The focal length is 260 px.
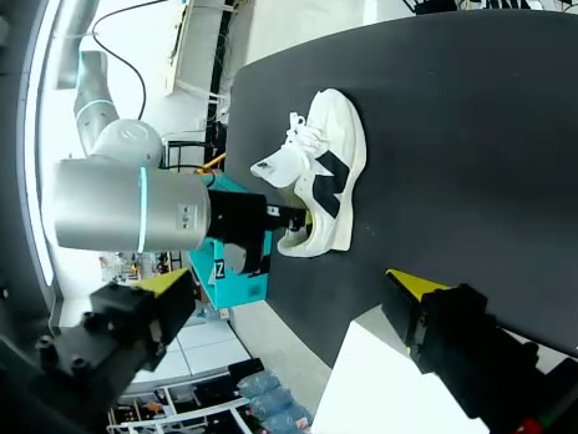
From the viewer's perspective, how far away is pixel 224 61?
2971 millimetres

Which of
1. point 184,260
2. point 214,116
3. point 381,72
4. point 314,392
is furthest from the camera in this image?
point 184,260

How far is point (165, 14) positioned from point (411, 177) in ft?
11.762

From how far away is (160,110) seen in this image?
278.1 cm

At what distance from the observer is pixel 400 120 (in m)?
0.346

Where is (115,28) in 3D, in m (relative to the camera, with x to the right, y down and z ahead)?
(-2.145, -2.203, 2.029)

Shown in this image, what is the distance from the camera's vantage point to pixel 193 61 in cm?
283.1

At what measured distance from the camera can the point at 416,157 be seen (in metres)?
0.333

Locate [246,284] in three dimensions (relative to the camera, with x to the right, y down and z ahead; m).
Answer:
(-0.116, 0.188, 0.698)

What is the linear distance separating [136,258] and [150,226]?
371.3 centimetres

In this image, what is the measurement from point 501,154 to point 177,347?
3.520 metres

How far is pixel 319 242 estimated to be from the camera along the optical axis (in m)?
0.431

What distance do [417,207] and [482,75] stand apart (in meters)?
0.206

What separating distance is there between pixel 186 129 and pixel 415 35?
3281 millimetres

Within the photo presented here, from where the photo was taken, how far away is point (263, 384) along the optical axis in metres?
2.377

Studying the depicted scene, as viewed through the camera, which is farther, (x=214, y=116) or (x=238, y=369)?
(x=214, y=116)

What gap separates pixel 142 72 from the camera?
247.5cm

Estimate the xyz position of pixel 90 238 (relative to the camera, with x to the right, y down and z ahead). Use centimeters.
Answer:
(-20.0, 3.0, 21.0)

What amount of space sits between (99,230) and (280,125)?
497mm

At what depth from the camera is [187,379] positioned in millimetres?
2470

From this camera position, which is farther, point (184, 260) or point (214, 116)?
point (184, 260)

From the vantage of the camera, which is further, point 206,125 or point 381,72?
point 206,125

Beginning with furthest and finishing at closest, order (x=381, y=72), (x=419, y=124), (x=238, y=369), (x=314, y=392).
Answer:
(x=238, y=369), (x=314, y=392), (x=381, y=72), (x=419, y=124)
